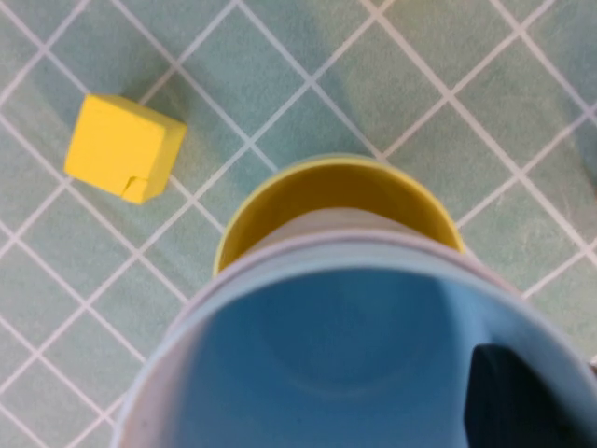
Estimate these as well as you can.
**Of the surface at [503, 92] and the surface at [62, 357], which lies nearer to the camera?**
surface at [503, 92]

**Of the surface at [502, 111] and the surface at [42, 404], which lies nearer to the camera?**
surface at [502, 111]

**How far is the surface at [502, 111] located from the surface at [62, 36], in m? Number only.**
0.221

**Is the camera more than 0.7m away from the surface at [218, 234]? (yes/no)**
No

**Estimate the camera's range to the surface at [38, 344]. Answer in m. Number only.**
0.321

